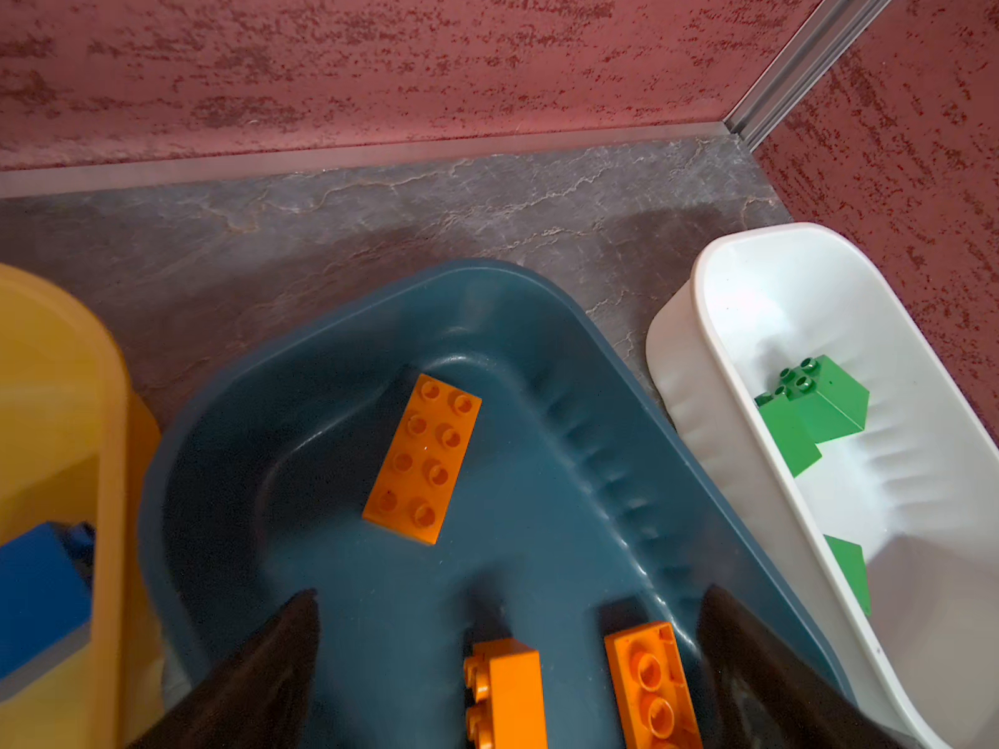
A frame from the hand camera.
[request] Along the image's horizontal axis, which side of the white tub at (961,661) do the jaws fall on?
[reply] left
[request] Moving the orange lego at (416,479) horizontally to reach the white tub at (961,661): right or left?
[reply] right
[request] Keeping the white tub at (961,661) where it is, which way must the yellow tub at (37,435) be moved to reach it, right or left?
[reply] right
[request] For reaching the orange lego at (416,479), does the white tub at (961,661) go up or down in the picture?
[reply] up
